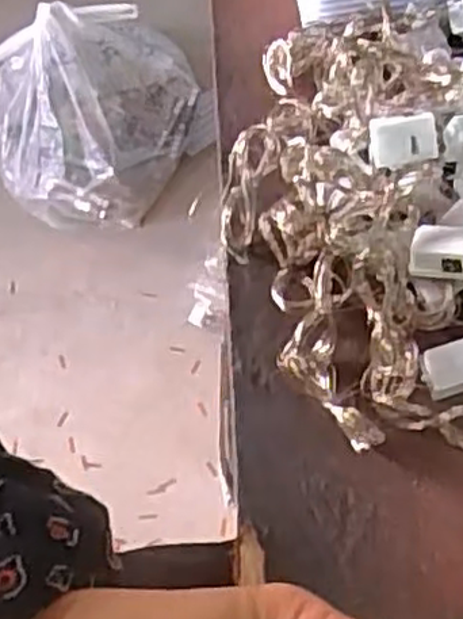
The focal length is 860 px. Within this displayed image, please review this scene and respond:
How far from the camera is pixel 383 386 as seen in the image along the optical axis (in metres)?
0.349

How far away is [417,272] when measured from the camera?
349 mm

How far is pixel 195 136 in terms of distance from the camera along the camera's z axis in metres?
1.314

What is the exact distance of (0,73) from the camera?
4.306 feet

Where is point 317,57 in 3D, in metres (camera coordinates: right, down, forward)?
(0.045, -0.133, 0.439)

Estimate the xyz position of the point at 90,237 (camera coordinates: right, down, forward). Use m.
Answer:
(-0.207, -0.108, 1.278)

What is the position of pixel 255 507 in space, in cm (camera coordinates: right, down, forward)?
(1.0, 7.6, 33.9)

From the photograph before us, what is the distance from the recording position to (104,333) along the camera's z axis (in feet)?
4.111

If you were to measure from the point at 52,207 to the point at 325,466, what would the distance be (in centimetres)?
100.4

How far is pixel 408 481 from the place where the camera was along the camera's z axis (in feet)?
1.103

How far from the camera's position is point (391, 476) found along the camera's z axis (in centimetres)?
33.8

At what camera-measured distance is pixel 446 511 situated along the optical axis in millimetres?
328

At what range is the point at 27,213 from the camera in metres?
1.289
